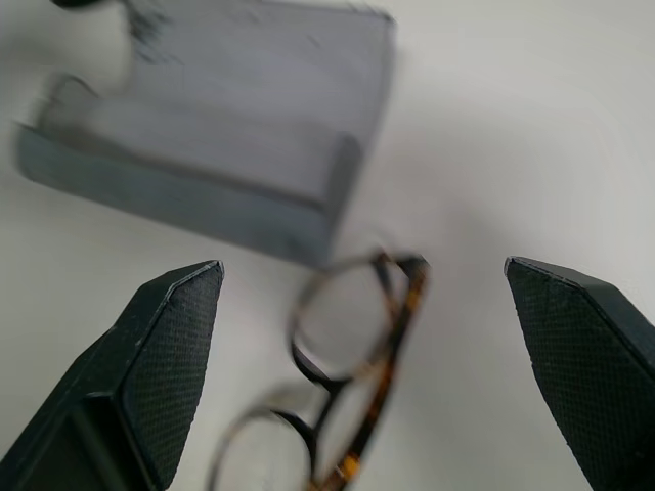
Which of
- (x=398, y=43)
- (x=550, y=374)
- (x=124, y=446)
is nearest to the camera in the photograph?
(x=124, y=446)

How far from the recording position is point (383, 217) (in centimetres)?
18.7

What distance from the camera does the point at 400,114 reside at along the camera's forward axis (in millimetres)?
209

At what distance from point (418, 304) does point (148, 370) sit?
0.123 metres

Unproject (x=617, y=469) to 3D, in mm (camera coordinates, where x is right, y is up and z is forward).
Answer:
(47, -35, 63)

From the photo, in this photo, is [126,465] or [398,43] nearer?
[126,465]

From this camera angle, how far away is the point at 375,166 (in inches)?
7.81

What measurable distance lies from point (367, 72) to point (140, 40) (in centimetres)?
14.8

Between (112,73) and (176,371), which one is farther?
(112,73)

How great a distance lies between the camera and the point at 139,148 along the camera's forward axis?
219 mm

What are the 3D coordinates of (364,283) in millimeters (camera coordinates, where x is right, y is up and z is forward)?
(18, -17, 176)

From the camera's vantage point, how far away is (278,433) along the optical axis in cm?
15.9

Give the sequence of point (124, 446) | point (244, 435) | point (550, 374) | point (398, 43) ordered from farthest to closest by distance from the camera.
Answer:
point (398, 43) > point (244, 435) > point (550, 374) > point (124, 446)

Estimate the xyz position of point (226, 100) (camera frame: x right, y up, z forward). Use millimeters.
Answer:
(-54, 81, 224)

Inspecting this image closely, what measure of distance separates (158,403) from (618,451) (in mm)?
74

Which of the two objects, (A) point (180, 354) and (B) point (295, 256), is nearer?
(A) point (180, 354)

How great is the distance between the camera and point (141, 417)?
62 mm

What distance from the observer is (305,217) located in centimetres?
17.0

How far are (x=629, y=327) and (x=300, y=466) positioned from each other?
12.8 cm

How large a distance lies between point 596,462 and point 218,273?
83 mm

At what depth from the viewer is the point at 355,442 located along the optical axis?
0.495 ft

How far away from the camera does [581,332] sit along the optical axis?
7.1cm

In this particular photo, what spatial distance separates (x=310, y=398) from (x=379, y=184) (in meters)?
0.102
